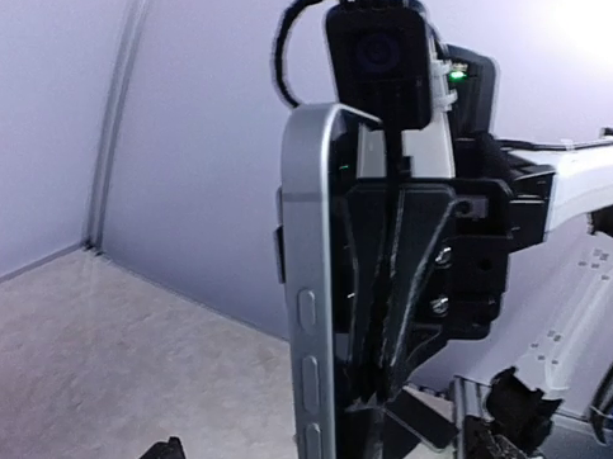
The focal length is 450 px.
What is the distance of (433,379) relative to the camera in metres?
0.741

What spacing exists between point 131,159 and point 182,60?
8.14 inches

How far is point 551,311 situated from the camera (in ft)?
2.160

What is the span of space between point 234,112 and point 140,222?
0.926ft

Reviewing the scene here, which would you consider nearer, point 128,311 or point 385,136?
point 385,136

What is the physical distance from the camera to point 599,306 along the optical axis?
43.0 cm

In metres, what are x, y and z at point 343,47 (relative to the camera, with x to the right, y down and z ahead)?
(0.012, -0.062, 0.144)

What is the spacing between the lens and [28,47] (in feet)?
1.704

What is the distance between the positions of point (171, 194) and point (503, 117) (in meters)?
0.567

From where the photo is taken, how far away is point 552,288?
0.650 m

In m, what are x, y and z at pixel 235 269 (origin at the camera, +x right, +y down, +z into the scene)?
(-0.124, 0.069, 0.777)

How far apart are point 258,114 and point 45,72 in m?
0.348

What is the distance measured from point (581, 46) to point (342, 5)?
1.971ft

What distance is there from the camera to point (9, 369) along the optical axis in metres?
0.435

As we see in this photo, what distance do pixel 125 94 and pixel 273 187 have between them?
33.8cm

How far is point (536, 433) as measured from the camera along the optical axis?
0.444m

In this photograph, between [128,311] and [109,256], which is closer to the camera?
[128,311]

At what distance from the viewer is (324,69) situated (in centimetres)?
66.0

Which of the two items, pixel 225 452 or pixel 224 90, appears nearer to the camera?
pixel 225 452

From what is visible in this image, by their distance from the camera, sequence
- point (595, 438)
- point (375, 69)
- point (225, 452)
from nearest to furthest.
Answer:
1. point (375, 69)
2. point (225, 452)
3. point (595, 438)

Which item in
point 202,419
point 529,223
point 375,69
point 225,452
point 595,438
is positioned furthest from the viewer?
point 595,438

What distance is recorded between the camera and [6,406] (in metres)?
0.385

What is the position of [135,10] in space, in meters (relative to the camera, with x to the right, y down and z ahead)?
(-0.308, -0.392, 0.699)
